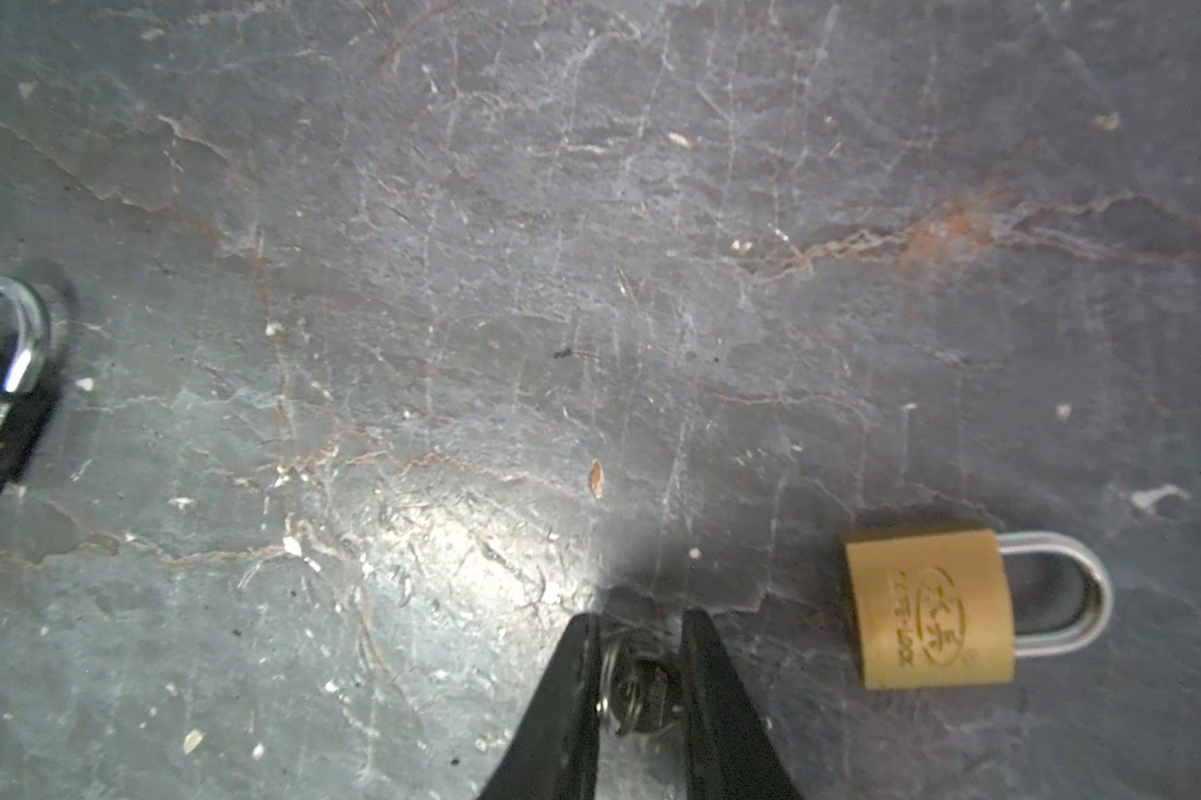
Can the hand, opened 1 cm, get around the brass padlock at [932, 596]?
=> No.
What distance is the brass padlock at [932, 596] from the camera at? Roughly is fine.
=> 8 cm.
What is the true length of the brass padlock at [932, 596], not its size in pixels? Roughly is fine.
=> 4 cm.
